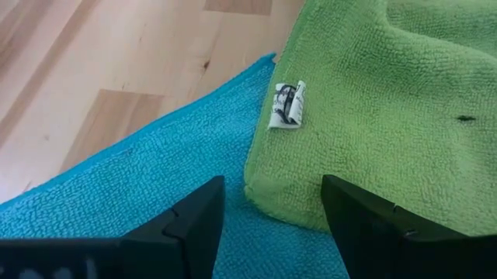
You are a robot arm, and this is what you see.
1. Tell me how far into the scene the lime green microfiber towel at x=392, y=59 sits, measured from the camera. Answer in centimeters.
about 13.2 centimeters
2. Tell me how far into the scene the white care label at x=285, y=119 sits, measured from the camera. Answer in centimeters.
about 12.0 centimeters
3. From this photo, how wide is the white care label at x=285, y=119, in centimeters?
about 1.5 centimeters
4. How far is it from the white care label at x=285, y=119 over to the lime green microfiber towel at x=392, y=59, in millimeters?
about 69 millimeters
